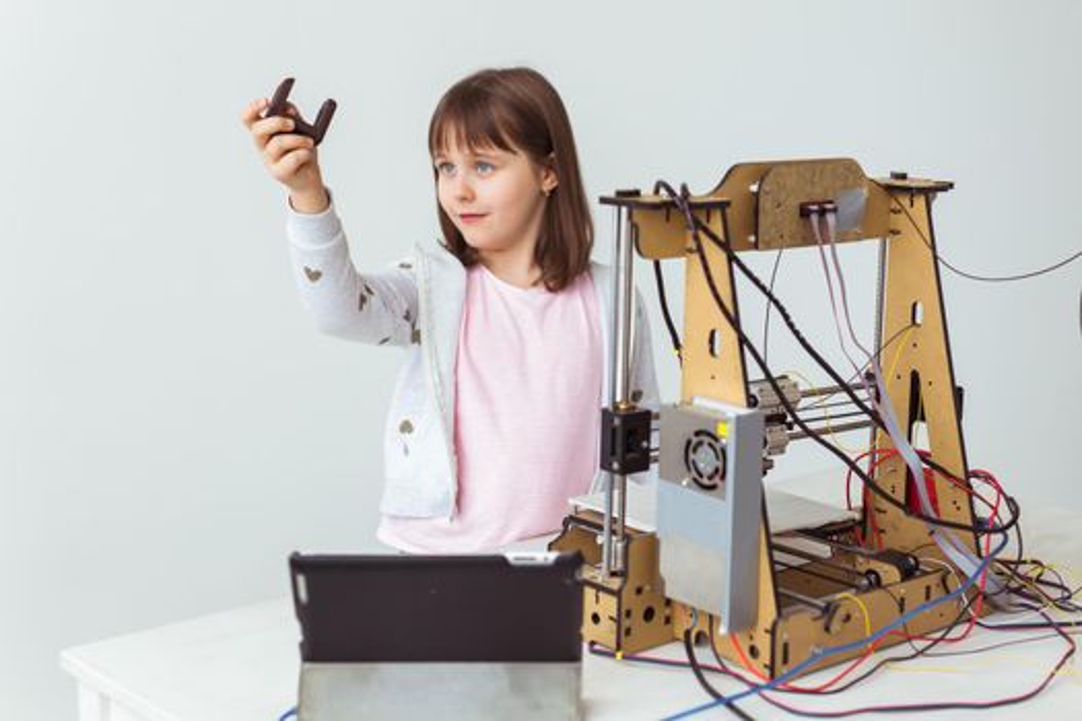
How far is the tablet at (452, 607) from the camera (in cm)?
190.1
